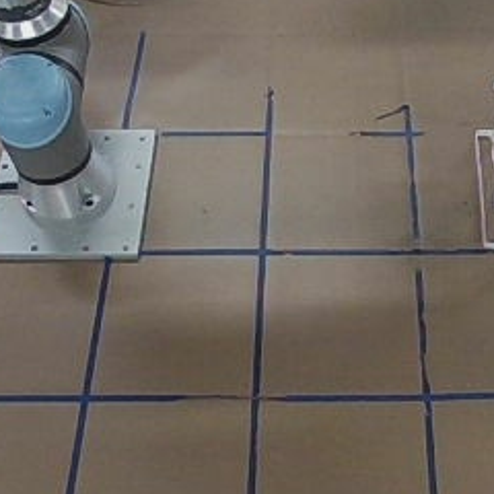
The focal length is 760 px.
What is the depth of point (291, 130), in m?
1.305
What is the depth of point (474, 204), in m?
1.220
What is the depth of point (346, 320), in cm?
112.4
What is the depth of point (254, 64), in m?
1.387
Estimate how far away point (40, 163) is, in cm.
108.3
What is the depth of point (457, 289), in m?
1.148
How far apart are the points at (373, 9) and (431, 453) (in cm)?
86.8
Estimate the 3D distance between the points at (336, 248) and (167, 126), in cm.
38.2
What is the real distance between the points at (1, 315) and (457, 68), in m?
0.873
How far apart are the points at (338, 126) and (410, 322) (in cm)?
39.4
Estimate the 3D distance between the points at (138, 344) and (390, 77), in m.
0.651
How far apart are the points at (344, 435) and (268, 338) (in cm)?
18.4
